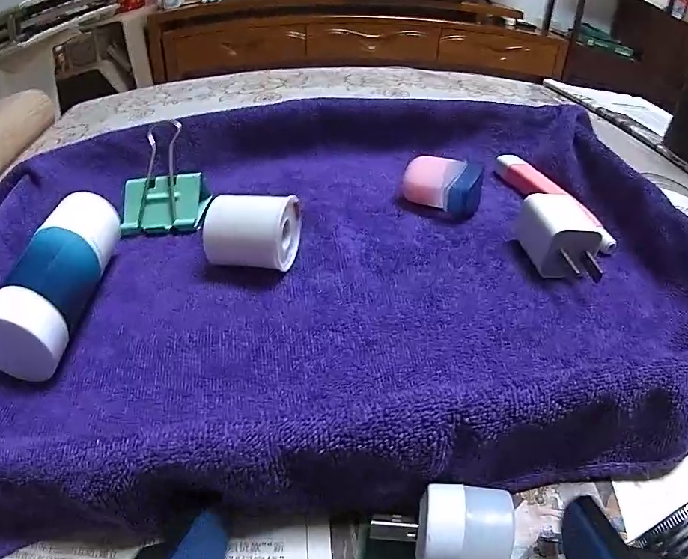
Q1. distance the white plug located at <552, 238> and the blue-and-white cylinder located at <51, 283>
No need to be exact. Tell me briefly.
A1. Roughly 0.18 m.

Q2. ok so the green binder clip located at <163, 200> and the surface at <339, 85>, which one is further away from the camera in this shot
Tell me briefly.
A2. The surface at <339, 85> is farther.

Q3. How far is the white USB night light located at <463, 530> from me, looking through this camera? No need to be exact. Tell me briefly.
A3. About 0.09 m.

Q4. In this picture, how far from the camera is the pink tube located at <530, 178>? No need to be exact. Tell me briefly.
A4. Approximately 0.23 m.

Q5. I'd like the distance from the camera to the purple towel located at <328, 365>. No need to be exact. Tell me briefly.
A5. Approximately 0.14 m.

Q6. What is the depth value of the blue-and-white cylinder located at <51, 283>? No need to be exact. Tell me briefly.
A6. Looks like 0.14 m.

